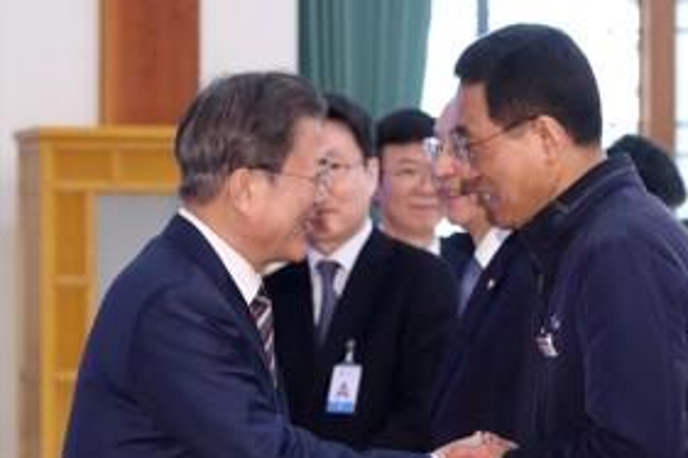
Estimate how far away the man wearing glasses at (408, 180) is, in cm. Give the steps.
Opposite edges: (402, 108), (413, 245)
Physical size ≈ 35.5 cm
Size in pixels = sqrt((413 - 402)^2 + (245 - 108)^2) = 137 px
Focal length ≈ 2220 px
Depth = focal length * physical size / size in pixels = 2220 * 35.5 / 137 = 575.3 cm
